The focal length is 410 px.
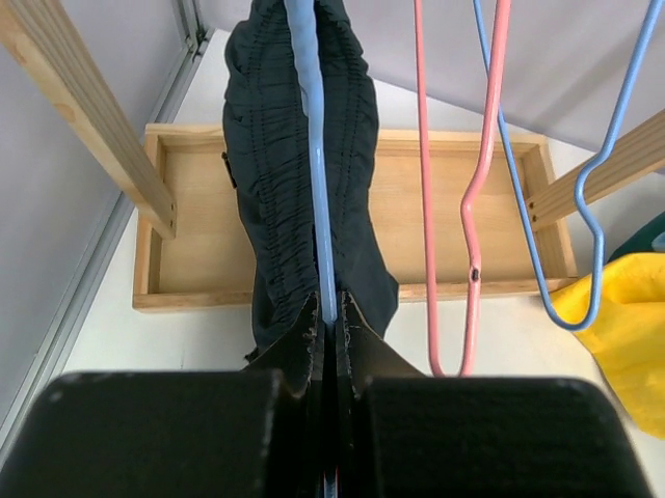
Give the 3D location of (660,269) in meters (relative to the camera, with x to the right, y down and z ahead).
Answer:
(0.394, 0.026, 0.478)

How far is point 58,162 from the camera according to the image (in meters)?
0.424

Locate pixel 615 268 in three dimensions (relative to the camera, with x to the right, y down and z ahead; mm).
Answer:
(352, 25, 496)

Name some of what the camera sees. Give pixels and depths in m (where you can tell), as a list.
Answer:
- pink hanger [467, 208]
- blue hanger [315, 156]
- black shorts [275, 187]: 0.230 m
- wooden tray [187, 259]: 0.509 m

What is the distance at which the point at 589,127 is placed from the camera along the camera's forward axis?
63.4 centimetres

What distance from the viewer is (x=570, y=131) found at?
0.653 m

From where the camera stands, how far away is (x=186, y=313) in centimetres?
49.7

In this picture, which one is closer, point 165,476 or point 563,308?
point 165,476

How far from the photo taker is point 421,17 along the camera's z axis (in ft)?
1.679

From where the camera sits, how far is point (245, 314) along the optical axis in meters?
0.508

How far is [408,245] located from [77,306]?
0.431 m

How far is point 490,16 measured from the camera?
50.3 centimetres

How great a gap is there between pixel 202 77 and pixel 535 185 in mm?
528

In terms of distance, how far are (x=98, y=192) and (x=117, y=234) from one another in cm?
5.8

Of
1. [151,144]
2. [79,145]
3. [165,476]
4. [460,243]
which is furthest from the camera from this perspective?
[460,243]

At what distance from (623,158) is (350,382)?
495 mm

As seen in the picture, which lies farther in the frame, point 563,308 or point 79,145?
point 563,308

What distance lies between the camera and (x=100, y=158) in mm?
321
